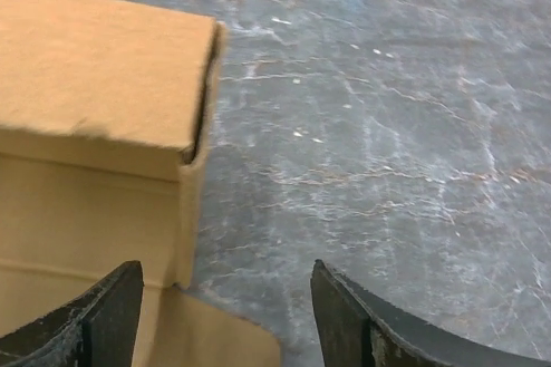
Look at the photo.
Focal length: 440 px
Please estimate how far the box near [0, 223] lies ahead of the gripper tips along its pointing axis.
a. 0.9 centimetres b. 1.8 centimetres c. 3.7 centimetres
c. 3.7 centimetres
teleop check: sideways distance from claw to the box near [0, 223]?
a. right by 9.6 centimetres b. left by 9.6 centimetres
b. left by 9.6 centimetres
